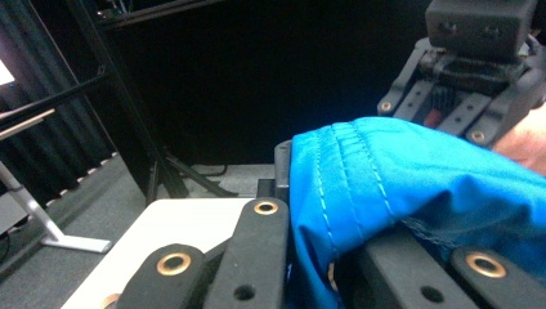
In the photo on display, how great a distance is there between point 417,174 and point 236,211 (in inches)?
19.89

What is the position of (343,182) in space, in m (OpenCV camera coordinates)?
(0.018, 0.007, 0.070)

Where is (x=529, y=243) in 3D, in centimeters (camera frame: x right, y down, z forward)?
(6.2, 2.1, 6.7)

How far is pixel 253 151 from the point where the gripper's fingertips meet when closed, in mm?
1444

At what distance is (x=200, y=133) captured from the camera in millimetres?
1542

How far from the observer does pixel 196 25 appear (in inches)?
46.91

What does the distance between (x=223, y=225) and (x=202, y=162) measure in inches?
48.35

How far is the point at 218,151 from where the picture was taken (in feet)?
5.270

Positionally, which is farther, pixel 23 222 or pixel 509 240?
pixel 23 222

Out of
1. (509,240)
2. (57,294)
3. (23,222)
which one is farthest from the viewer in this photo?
(23,222)

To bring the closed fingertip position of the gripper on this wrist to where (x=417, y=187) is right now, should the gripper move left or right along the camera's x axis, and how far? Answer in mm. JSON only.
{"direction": "right", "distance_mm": 23}

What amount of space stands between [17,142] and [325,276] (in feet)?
7.734

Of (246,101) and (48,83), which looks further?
(48,83)

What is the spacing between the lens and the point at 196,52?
1266 millimetres

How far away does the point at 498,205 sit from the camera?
0.207 feet

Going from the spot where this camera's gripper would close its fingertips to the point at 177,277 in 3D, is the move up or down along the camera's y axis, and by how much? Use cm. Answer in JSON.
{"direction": "down", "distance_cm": 1.7}

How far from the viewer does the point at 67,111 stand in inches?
80.89

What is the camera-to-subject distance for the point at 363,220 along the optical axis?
64 millimetres

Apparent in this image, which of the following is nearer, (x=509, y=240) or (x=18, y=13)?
(x=509, y=240)

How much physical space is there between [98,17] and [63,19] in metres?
0.138

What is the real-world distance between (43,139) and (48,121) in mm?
132

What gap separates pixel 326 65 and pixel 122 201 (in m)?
1.514

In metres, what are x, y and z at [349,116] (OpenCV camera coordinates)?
(0.343, -0.172, 1.254)

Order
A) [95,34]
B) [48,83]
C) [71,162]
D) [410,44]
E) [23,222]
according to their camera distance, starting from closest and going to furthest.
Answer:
1. [410,44]
2. [95,34]
3. [23,222]
4. [48,83]
5. [71,162]

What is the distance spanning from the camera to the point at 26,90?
1.801 meters

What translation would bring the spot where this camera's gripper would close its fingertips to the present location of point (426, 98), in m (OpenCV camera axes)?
(0.083, -0.041, 0.053)

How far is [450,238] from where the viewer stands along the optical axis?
73mm
